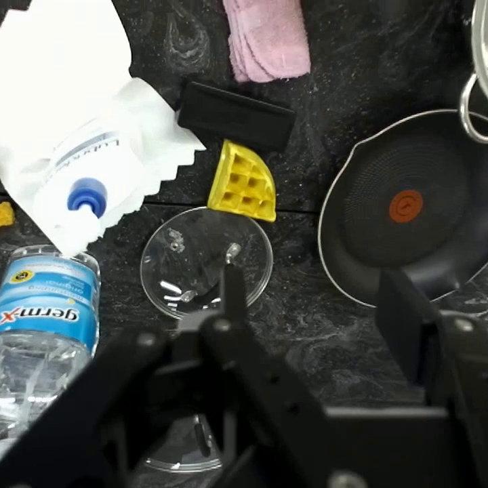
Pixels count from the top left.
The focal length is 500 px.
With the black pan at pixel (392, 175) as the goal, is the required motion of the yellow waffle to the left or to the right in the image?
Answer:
Right
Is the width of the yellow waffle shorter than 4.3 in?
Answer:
Yes
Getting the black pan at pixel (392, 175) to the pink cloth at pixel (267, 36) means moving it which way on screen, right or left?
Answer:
Left
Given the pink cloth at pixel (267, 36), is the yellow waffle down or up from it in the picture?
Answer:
Down
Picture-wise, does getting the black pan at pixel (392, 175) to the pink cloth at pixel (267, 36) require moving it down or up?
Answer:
Up
